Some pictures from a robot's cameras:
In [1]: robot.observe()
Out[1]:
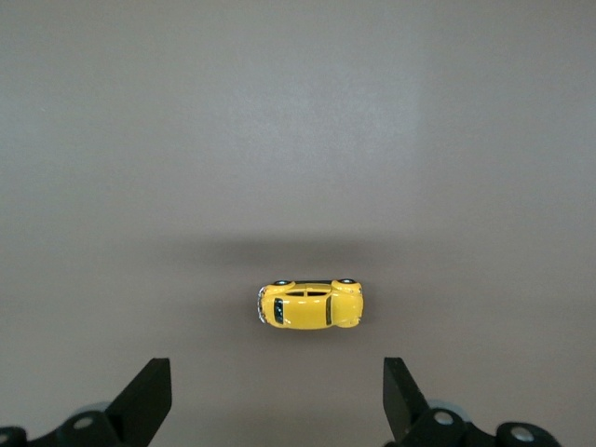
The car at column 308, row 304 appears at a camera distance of 35.5 centimeters.
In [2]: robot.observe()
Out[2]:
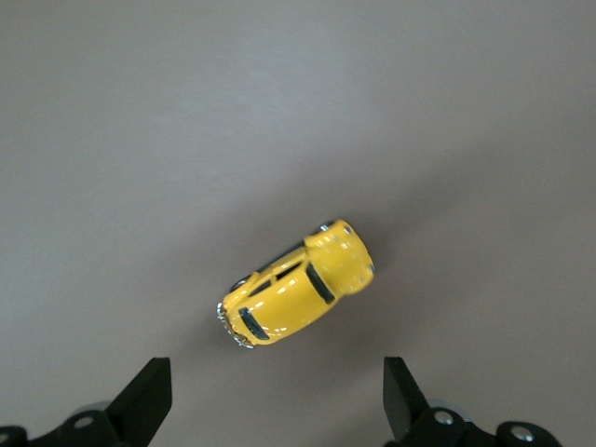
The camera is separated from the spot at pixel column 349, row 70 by 23.3 centimeters.
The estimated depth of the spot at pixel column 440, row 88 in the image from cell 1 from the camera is 35.6 centimeters.
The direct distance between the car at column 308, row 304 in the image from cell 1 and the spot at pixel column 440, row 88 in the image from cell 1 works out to 25.2 centimeters.
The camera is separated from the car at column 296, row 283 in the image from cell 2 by 22.4 centimeters.
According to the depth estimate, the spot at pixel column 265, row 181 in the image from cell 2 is 24.3 centimeters from the camera.
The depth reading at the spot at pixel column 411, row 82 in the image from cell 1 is 35.6 centimeters.
